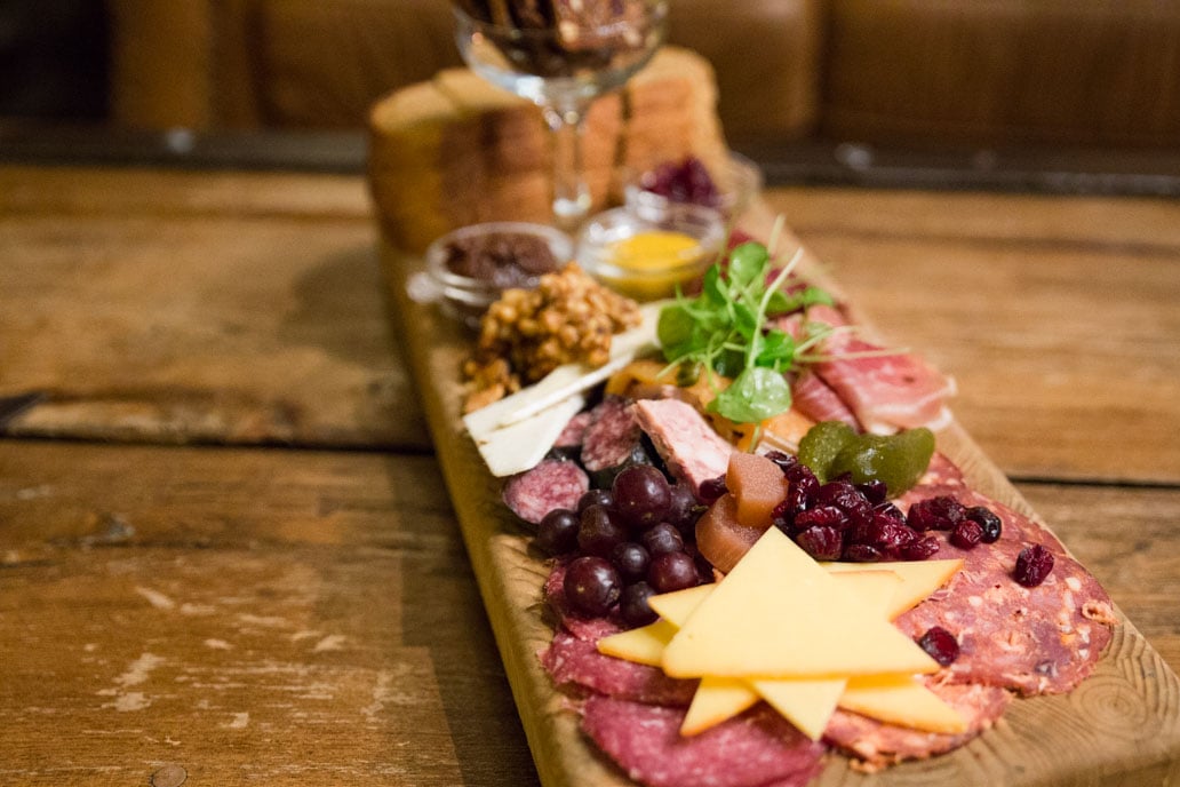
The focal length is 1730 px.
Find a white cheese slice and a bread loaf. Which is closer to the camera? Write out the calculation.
White cheese slice: at (549, 404), depth ≈ 65.3 cm
Bread loaf: at (510, 145), depth ≈ 80.7 cm
Depths: 65.3 < 80.7
Answer: white cheese slice
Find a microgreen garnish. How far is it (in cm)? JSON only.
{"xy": [742, 332], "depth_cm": 65.9}
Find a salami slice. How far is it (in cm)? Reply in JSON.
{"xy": [700, 754], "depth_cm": 50.7}
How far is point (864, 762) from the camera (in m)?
0.509
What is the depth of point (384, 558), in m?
0.654
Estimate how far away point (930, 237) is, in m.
0.913
